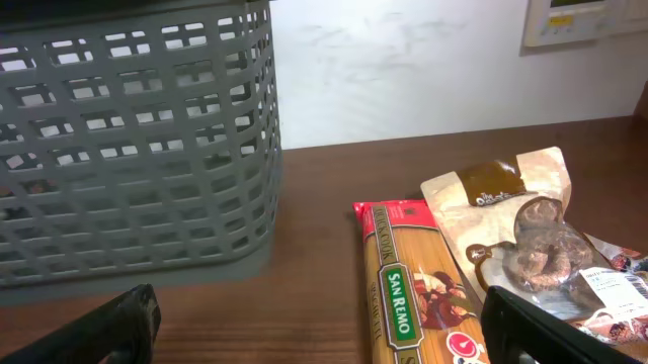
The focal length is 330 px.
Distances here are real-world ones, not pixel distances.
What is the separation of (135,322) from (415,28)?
568 mm

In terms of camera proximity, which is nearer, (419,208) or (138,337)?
(138,337)

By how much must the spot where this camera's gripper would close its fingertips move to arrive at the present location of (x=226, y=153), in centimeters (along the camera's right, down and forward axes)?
(-7.5, -5.7, 16.5)

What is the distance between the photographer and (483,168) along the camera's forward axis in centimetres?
38.2

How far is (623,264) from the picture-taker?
0.908ft

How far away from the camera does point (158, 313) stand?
97 mm

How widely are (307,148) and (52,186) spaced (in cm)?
41.7

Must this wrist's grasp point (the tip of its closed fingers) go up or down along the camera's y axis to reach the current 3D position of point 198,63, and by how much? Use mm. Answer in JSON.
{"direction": "up", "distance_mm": 116}

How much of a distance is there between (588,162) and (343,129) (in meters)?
0.38

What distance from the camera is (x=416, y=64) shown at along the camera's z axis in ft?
1.83

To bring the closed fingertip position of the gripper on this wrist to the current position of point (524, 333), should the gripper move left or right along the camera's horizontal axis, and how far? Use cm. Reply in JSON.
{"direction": "right", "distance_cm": 4.7}

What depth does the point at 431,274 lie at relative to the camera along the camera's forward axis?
0.27 metres

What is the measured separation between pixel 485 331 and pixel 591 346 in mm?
34

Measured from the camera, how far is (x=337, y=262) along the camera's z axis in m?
0.35

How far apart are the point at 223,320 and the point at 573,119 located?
680 mm

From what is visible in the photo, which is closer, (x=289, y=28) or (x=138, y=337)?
(x=138, y=337)

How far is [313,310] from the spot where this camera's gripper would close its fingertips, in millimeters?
221

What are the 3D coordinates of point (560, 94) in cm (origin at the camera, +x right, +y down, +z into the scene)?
(42.7, -15.6, 58.0)

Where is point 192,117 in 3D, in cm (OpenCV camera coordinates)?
(-9.2, -4.6, 23.5)

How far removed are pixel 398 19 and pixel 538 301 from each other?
446 mm

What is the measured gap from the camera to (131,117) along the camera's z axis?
22.9 cm

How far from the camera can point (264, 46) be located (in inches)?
12.89

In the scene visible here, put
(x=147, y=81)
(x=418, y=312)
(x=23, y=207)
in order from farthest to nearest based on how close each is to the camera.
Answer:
(x=23, y=207) > (x=418, y=312) > (x=147, y=81)

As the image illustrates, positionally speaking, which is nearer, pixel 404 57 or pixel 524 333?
pixel 524 333

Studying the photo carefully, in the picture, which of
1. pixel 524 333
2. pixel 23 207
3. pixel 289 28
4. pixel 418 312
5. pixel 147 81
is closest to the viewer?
pixel 524 333

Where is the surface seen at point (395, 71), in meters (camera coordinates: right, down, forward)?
(0.128, -0.190, 0.565)

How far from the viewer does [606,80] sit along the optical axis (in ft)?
1.86
